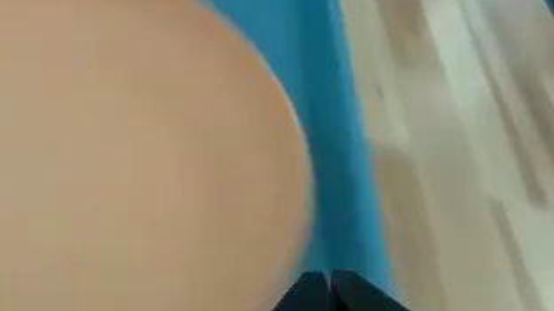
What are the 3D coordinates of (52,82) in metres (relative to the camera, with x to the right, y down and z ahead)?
(-0.108, -0.035, 0.279)

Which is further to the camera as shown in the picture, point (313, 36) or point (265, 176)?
point (313, 36)

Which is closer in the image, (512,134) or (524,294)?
(524,294)

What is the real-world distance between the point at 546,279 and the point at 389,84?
149mm

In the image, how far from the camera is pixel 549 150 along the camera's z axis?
0.375 metres

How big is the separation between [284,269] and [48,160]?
0.114 metres

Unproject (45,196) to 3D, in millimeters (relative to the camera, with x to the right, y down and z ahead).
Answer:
(-96, 17, 236)

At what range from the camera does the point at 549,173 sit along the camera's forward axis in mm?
359

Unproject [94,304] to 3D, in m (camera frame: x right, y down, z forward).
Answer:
(-0.066, 0.054, 0.205)

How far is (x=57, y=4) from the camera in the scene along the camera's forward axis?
1.015ft

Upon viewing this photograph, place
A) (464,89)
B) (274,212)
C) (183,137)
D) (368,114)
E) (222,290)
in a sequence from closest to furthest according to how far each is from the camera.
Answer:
(222,290) < (274,212) < (183,137) < (368,114) < (464,89)

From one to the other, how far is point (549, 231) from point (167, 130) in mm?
218

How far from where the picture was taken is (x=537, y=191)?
343mm

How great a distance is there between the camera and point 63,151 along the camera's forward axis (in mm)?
254

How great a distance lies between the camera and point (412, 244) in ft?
0.933

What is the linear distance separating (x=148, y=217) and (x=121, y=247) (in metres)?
0.019

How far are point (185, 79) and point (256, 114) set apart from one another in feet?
0.160

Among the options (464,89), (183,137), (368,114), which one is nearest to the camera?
(183,137)

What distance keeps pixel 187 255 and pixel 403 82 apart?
8.12 inches

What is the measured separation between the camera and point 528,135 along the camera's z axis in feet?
1.243

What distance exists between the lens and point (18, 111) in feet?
0.856

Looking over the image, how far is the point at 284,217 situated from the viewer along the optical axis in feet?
0.756

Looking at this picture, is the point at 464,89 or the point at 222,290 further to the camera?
the point at 464,89
